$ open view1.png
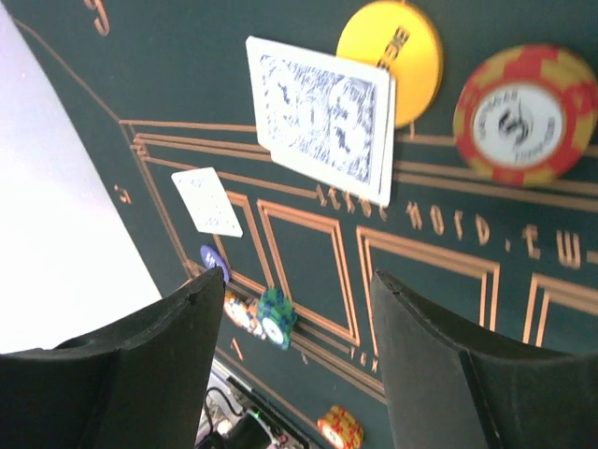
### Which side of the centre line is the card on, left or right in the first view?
Left

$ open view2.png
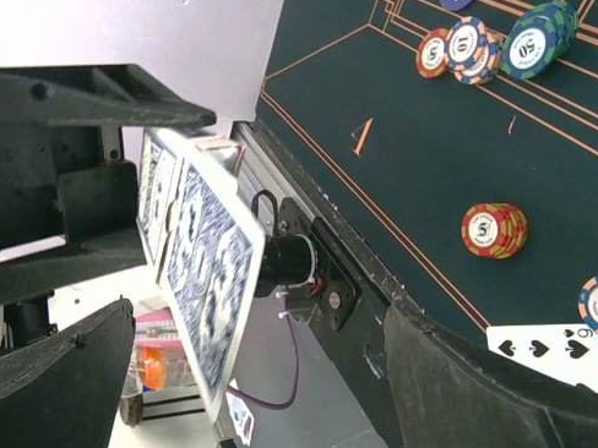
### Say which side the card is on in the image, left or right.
Right

